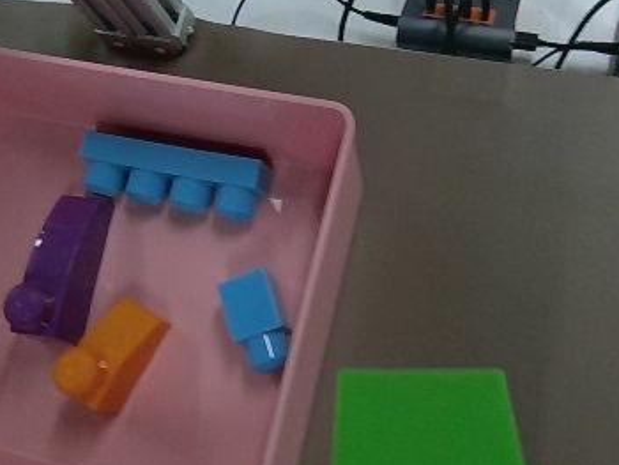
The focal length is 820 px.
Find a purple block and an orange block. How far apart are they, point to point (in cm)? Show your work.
Purple block: at (52, 303), depth ≈ 49.9 cm
Orange block: at (101, 368), depth ≈ 48.8 cm
Offset in the image plane ≈ 5.0 cm
Depth offset = 49.9 − 48.8 = 1.1 cm
Straight-line distance = √(offset in the image plane² + depth offset²) = √(5.0² + 1.1²) = 5.1 cm
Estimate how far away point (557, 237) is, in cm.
50.9
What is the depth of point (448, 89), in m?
0.56
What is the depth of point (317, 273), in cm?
42.4
